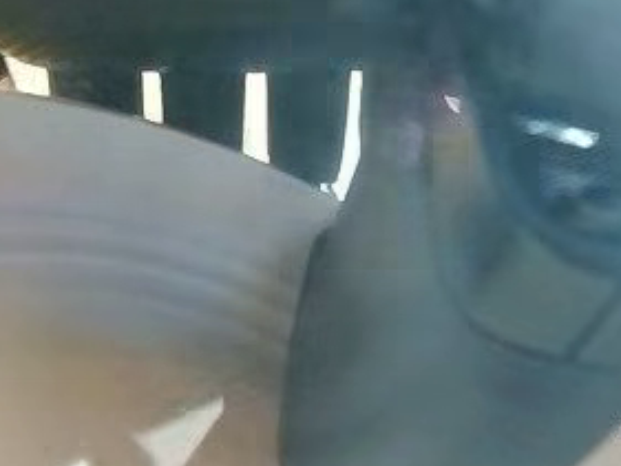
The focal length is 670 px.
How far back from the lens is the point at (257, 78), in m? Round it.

0.09 m

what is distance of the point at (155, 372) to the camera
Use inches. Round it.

4 in

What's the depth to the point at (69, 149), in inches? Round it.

3 in

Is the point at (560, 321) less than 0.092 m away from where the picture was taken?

yes

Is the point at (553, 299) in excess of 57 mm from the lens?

no

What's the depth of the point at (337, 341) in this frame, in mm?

56 mm

